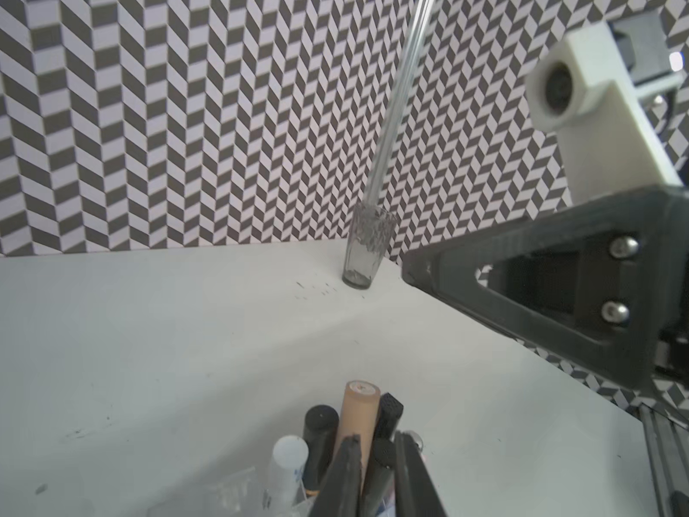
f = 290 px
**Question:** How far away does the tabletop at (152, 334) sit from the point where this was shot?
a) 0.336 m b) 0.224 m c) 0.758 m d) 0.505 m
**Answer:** a

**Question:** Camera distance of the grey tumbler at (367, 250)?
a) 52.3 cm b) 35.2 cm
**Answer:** a

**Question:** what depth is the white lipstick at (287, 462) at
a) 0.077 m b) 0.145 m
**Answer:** b

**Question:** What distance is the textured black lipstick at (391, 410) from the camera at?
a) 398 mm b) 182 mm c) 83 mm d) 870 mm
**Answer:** b

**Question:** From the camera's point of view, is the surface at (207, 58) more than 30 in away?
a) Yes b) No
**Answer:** b

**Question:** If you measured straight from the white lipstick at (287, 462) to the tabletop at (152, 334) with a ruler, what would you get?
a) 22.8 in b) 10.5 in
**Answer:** b

